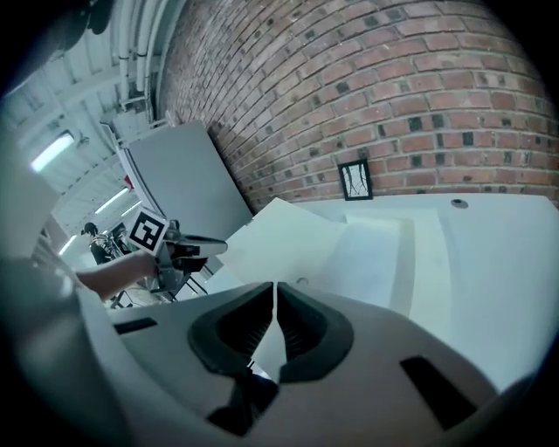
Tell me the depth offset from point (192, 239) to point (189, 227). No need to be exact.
Roughly 0.44 m.

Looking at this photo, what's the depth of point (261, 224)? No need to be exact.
0.44 m or so.

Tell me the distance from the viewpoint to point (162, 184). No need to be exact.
0.58 m.

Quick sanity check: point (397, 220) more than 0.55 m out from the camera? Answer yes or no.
No.

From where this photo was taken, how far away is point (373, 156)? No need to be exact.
0.38 m.

